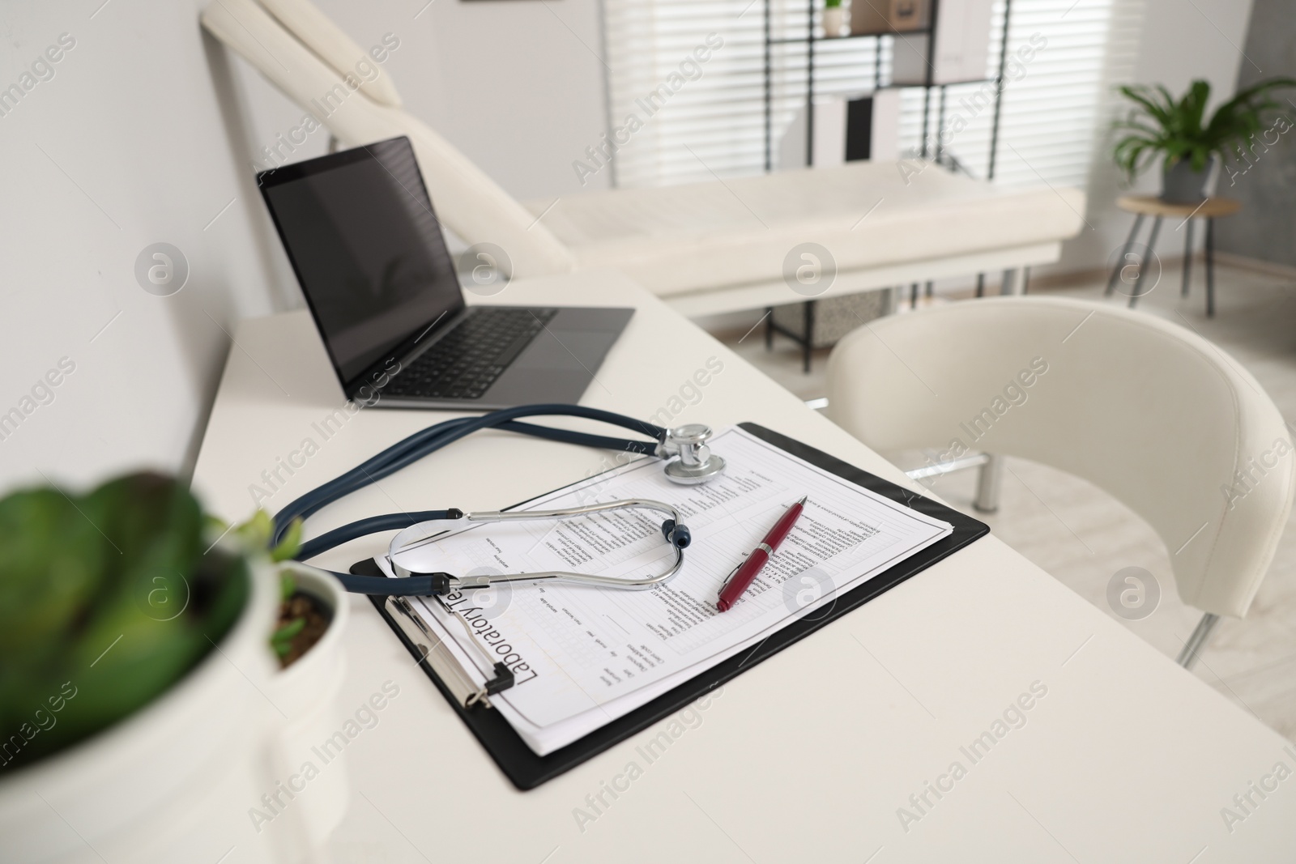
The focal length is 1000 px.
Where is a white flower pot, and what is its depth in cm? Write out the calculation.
Position in the image: (310, 728)
Edges: (313, 850), (326, 572)
Apparent size = √((326 − 313)² + (850 − 572)²) = 278 px
Real size ≈ 9.0 cm
Depth = focal length × real size / apparent size = 1000 × 9.0 / 278 = 32.4 cm
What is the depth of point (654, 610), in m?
0.540
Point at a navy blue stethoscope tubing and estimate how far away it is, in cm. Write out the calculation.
Position in the image: (423, 449)
Edges: (271, 543), (660, 427)
Apparent size = √((660 − 271)² + (543 − 427)²) = 406 px
Real size ≈ 27.6 cm
Depth = focal length × real size / apparent size = 1000 × 27.6 / 406 = 68.0 cm
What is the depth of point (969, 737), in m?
0.460
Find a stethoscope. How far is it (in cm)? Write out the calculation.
Position in the image: (434, 525)
Edges: (271, 537), (722, 466)
Apparent size = √((722 − 271)² + (537 − 466)²) = 457 px
Real size ≈ 29.9 cm
Depth = focal length × real size / apparent size = 1000 × 29.9 / 457 = 65.4 cm
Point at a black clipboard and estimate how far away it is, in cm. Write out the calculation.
Position in the image: (719, 673)
Edges: (481, 740), (958, 512)
Apparent size = √((958 − 481)² + (740 − 512)²) = 529 px
Real size ≈ 25.8 cm
Depth = focal length × real size / apparent size = 1000 × 25.8 / 529 = 48.8 cm
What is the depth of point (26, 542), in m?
0.242
